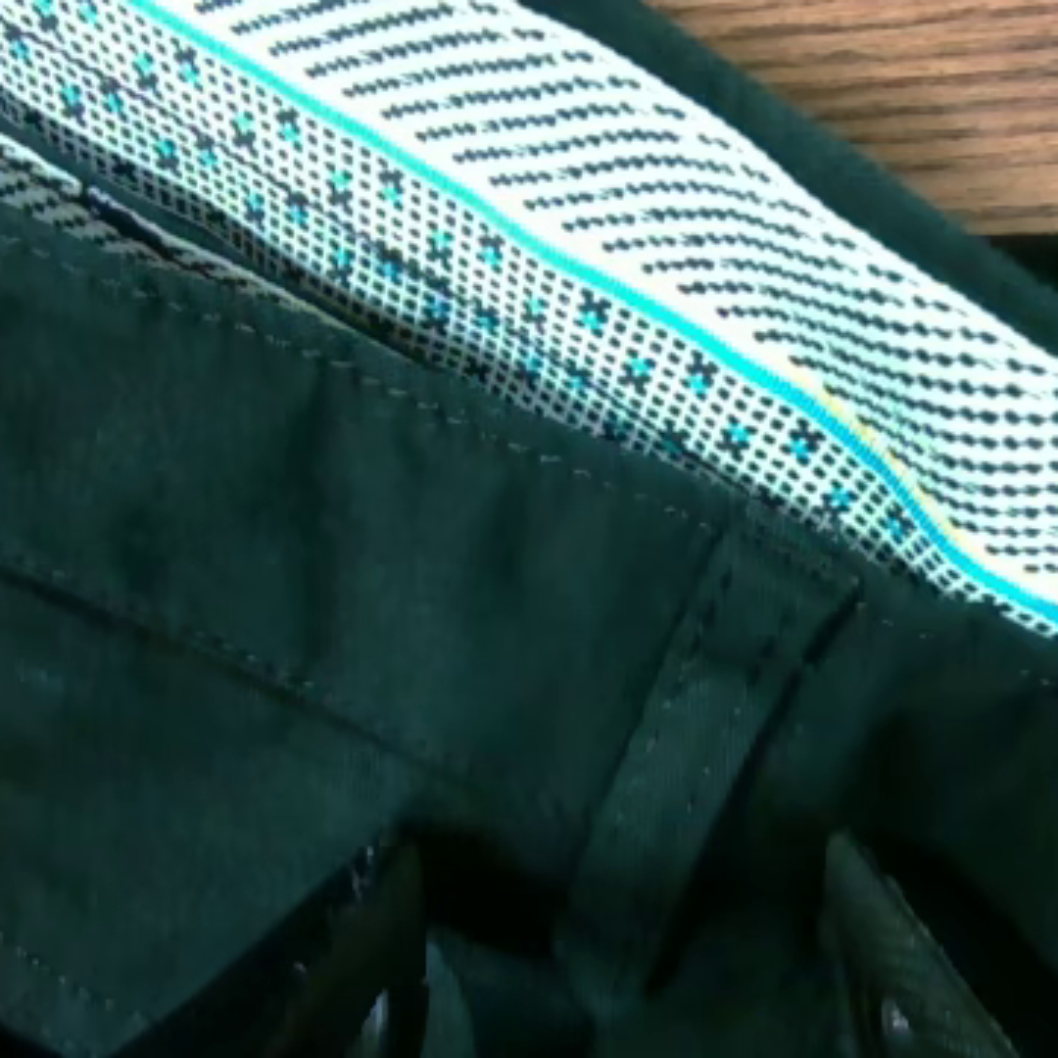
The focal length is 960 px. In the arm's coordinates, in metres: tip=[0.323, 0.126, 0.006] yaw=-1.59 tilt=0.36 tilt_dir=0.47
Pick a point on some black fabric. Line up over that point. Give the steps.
Black fabric: at (201, 606)
Going straight down, the gripper lands at: (655, 862)
Offset right in the image ≈ -0.051 m
Offset up in the image ≈ 0.025 m
Image right, in the arm's axes = (cos(yaw), sin(yaw)) = (cos(-1.59), sin(-1.59)) = (-0.019, -1.000)
Image up, in the arm's axes = (-sin(yaw), cos(yaw)) = (1.000, -0.019)
Move = offset right · image right + offset up · image up = -0.051 · (-0.019, -1.000) + 0.025 · (1.000, -0.019) = (0.026, 0.051) m
New position = tip + move = (0.323, 0.126) + (0.026, 0.051) = (0.349, 0.177) m
Distance to move = √(0.026² + 0.051²) = 0.057 m
Lined up to begin with (within 0.02 m)? 0.057 ≥ 0.02, so no
